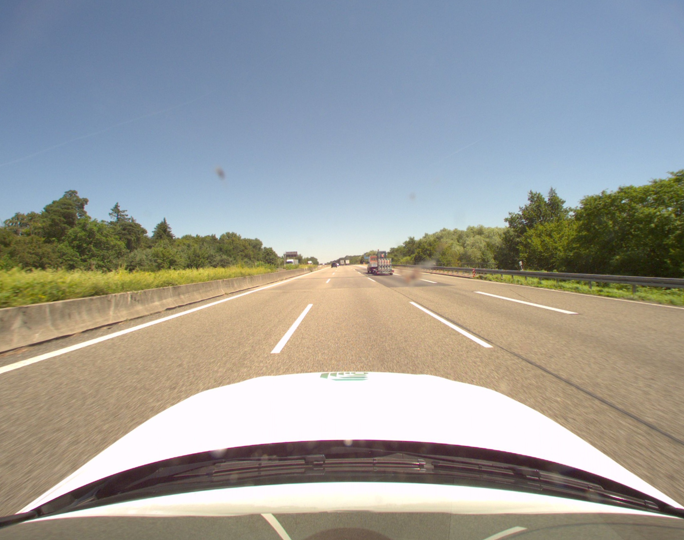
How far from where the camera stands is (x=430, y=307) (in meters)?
9.75

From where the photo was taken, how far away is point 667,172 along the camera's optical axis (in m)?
14.8

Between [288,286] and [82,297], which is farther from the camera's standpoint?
[288,286]

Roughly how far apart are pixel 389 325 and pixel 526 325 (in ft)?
10.2

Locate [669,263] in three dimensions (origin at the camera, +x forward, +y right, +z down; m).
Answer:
(13.11, 14.34, -0.30)

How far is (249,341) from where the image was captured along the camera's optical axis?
594 centimetres

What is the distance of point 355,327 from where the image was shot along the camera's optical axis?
6957 mm

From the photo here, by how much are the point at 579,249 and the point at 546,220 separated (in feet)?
21.1

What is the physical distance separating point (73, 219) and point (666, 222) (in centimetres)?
8667

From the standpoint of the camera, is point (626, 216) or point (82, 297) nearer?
point (82, 297)

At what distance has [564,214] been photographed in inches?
964

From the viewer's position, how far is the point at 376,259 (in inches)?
1563

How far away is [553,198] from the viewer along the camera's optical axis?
25.6 meters

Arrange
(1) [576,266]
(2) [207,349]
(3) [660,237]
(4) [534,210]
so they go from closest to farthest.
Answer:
1. (2) [207,349]
2. (3) [660,237]
3. (1) [576,266]
4. (4) [534,210]

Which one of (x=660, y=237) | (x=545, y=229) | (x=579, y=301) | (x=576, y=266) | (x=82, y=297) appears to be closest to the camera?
(x=82, y=297)

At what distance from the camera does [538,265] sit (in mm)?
23922

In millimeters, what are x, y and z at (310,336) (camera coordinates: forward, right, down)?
(6249, -662, 1375)

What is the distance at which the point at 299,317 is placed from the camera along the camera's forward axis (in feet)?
27.9

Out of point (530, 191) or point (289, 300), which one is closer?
point (289, 300)

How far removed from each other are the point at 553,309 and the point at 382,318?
536 centimetres

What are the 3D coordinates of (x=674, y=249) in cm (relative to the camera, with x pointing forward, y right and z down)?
(1291, 1434, -87)

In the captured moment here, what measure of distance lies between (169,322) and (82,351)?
269 cm

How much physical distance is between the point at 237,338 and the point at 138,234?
3409 inches
